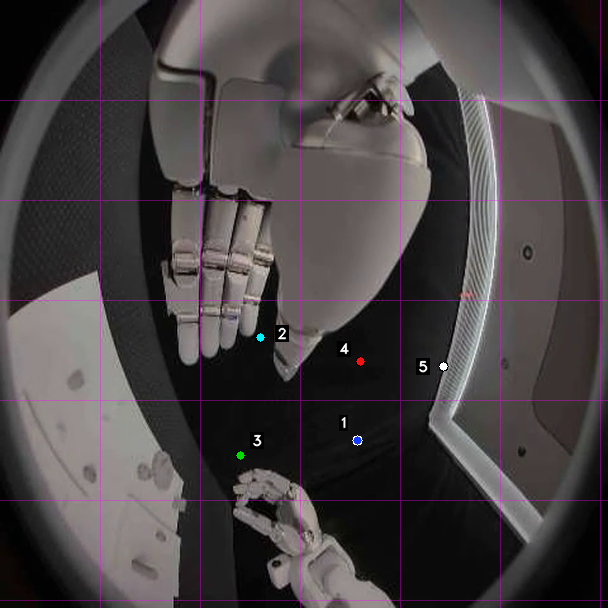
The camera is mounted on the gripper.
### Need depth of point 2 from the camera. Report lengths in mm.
Somewhere near 693 mm.

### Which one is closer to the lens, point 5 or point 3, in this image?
Looks like point 3.

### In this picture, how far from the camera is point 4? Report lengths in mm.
Roughly 869 mm.

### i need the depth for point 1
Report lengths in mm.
The depth is 1068 mm.

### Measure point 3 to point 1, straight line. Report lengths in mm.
804 mm or so.

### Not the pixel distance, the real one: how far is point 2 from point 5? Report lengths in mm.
~1510 mm

